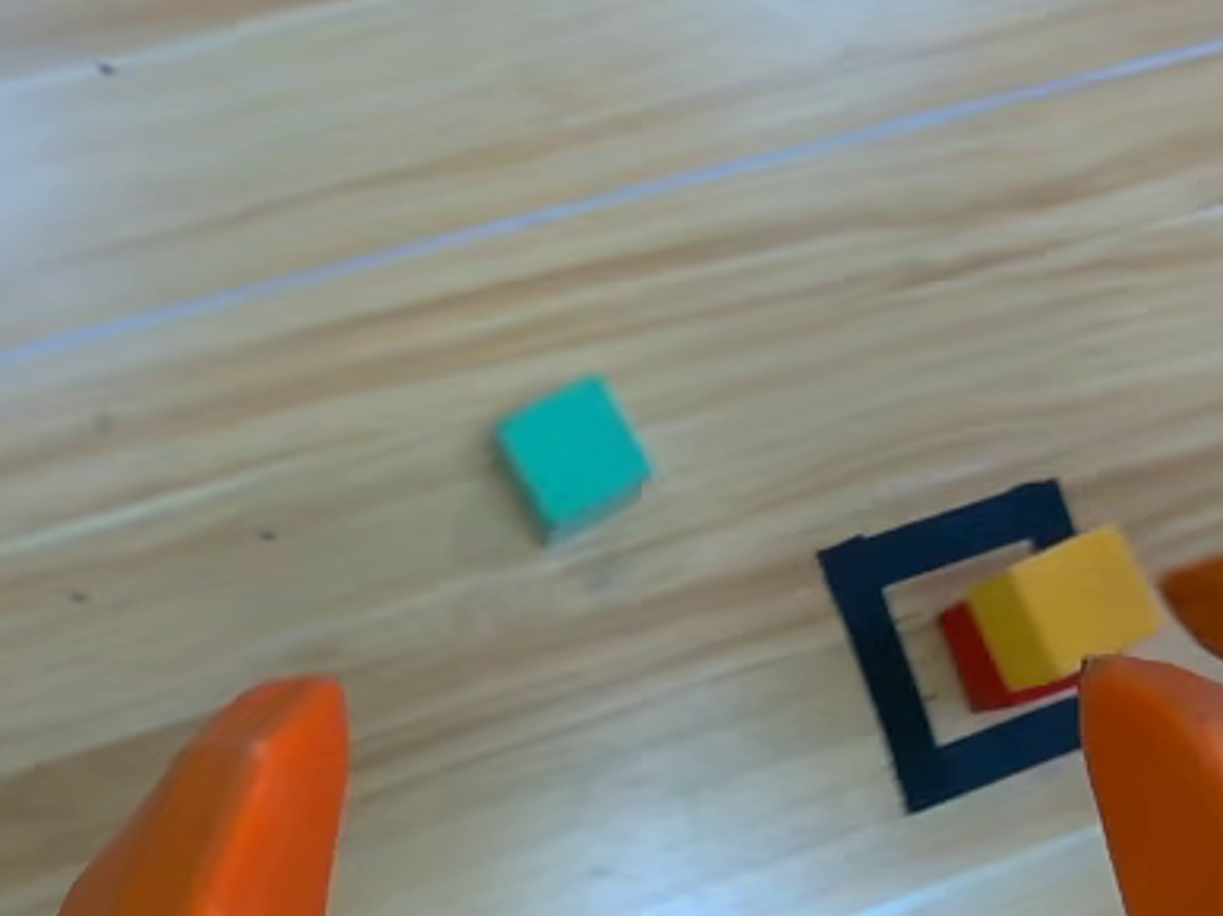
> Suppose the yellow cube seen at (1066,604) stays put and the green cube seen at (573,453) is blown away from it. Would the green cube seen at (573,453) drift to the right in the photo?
no
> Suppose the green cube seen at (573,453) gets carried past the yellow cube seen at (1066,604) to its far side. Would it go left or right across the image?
right
